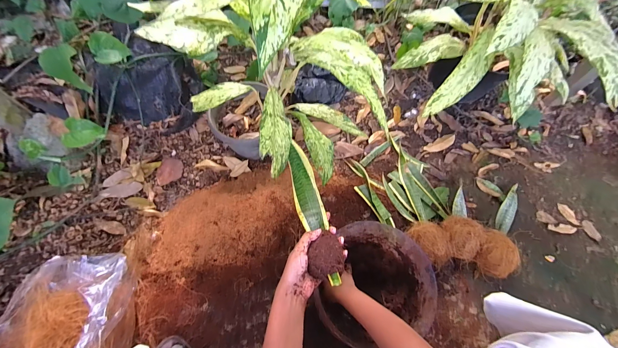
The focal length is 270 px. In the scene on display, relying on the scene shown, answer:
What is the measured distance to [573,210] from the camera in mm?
851

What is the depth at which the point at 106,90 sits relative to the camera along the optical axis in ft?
2.756

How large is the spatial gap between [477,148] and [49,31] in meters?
1.764

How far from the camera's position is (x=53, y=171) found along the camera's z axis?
684 mm

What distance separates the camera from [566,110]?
3.478ft

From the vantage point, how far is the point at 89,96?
2.813ft

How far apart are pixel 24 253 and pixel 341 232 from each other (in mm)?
867

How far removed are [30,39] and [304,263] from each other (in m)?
1.432

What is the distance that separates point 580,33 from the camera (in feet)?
1.945

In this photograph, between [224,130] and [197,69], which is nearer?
[224,130]

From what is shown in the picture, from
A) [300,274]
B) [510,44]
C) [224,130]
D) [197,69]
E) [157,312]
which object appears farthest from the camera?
[197,69]

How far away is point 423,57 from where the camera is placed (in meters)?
0.807

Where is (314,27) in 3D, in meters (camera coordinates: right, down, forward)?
(0.026, -0.658, 1.195)

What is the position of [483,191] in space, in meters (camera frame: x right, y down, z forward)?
(0.586, 0.060, 0.894)

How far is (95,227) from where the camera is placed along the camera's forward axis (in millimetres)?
805

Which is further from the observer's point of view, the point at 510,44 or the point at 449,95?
the point at 449,95

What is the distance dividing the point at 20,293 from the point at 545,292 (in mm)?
1211

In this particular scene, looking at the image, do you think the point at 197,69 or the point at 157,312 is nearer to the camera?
the point at 157,312

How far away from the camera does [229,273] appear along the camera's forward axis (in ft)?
2.454

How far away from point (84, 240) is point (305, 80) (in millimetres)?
863

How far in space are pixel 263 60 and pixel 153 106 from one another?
2.258 ft

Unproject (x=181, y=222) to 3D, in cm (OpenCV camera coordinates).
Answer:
(-38.2, 14.7, 80.2)

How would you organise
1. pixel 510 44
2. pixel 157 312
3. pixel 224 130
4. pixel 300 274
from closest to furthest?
pixel 300 274 < pixel 510 44 < pixel 157 312 < pixel 224 130
